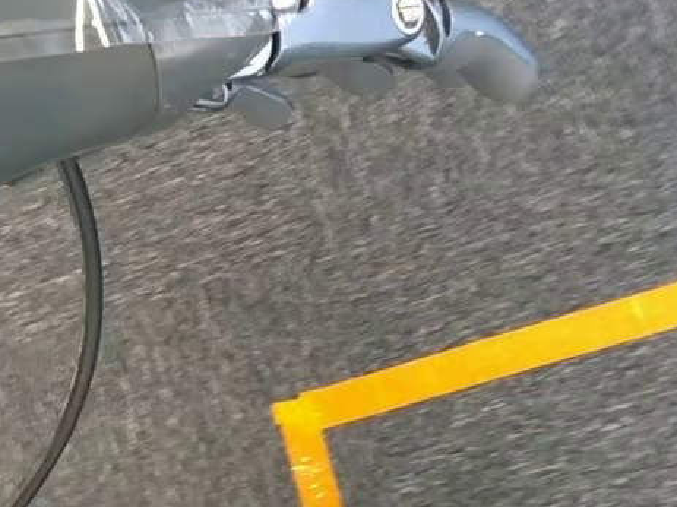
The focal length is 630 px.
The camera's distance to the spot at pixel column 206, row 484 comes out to 26.0 in.
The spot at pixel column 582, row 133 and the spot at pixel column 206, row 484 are 21.3 in apart.
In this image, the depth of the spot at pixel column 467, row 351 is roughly 25.6 in.
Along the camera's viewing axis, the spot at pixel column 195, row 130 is 28.0 in out.
